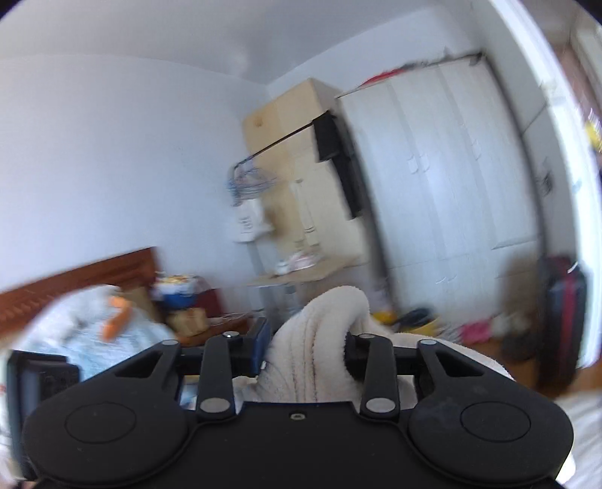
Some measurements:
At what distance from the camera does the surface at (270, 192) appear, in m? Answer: 2.203 meters
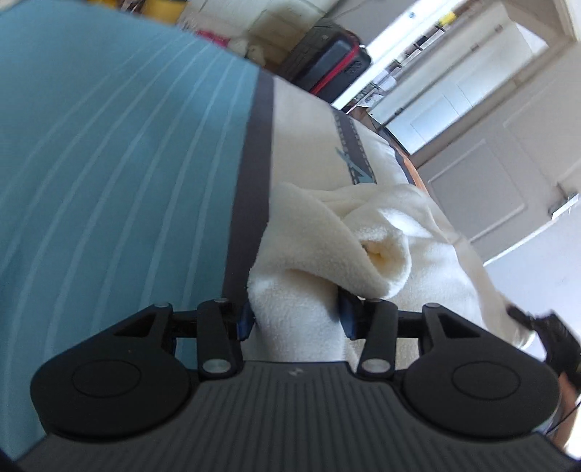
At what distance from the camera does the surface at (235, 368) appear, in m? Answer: 0.061 meters
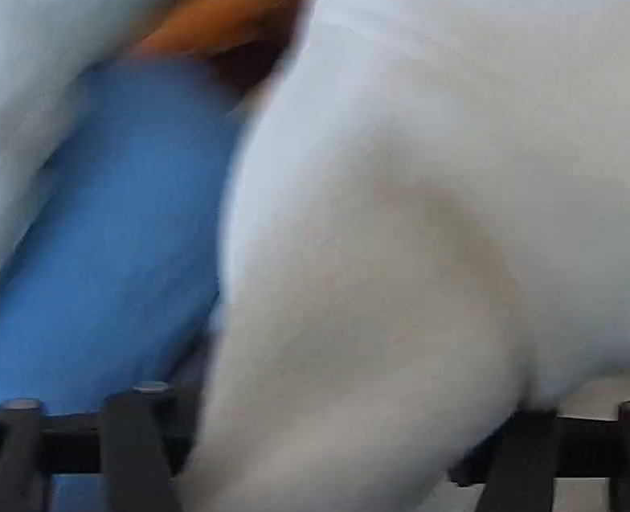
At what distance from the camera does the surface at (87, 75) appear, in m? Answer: 0.347 meters
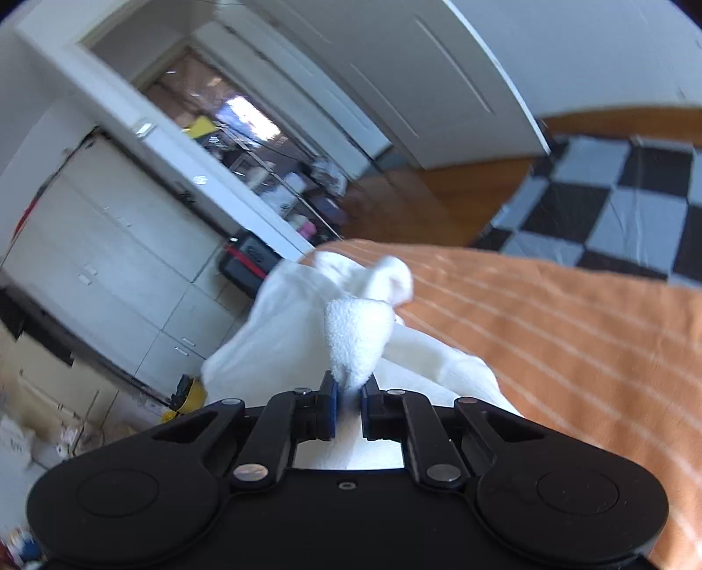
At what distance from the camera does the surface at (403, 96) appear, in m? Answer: 1.262 meters
